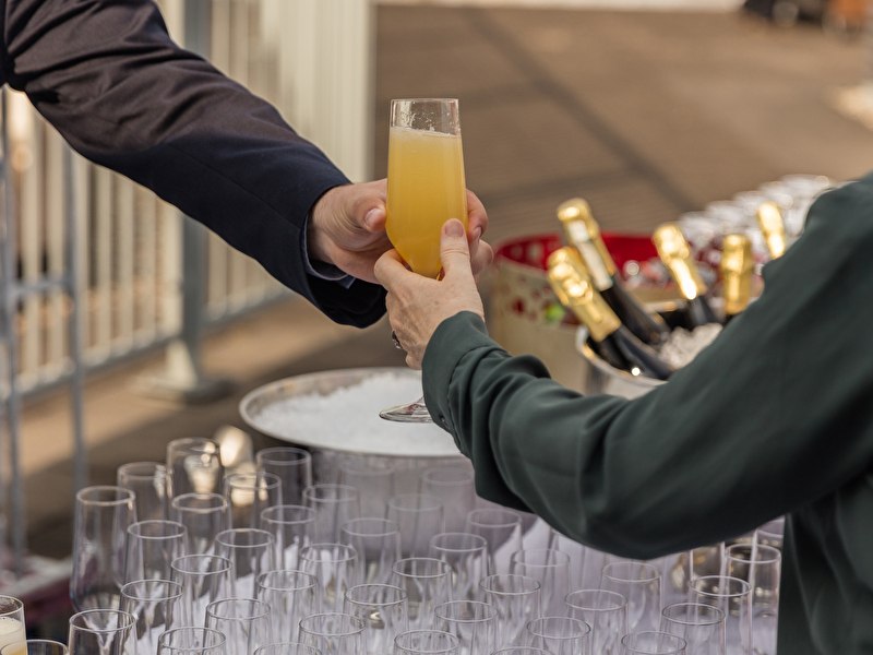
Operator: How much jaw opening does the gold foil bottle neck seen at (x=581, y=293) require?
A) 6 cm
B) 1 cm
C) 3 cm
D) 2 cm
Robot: C
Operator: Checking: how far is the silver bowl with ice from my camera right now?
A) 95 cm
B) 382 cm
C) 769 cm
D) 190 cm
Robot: D
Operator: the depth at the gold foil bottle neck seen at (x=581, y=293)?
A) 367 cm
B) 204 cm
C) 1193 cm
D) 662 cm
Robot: B
